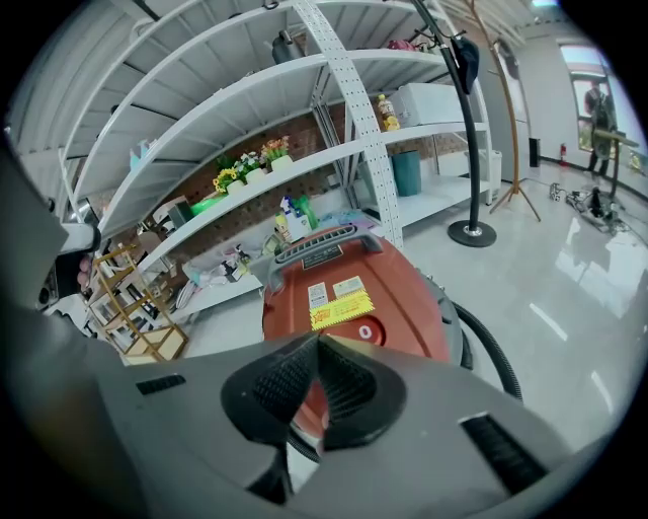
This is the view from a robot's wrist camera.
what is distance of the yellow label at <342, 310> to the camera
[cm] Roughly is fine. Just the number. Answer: 14
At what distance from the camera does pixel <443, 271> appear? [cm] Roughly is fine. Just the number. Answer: 58
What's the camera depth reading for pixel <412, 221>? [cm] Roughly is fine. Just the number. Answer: 75
